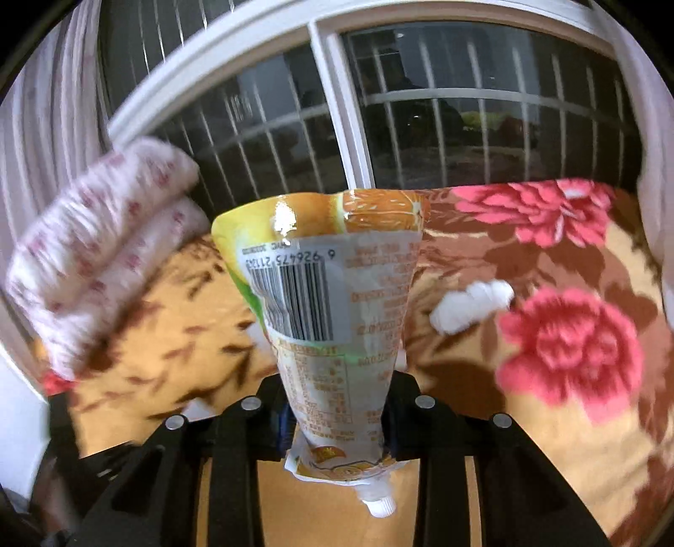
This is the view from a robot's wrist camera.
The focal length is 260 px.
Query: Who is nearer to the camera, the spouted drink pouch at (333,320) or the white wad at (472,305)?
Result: the spouted drink pouch
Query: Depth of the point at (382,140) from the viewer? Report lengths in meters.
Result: approximately 0.541 meters
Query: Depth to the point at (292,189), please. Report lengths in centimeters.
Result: approximately 70.5 centimeters
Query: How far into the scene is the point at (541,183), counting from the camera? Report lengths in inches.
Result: approximately 14.5 inches
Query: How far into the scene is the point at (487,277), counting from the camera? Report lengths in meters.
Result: approximately 0.282 meters
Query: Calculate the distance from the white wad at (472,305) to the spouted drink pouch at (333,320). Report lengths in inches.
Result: approximately 8.2 inches
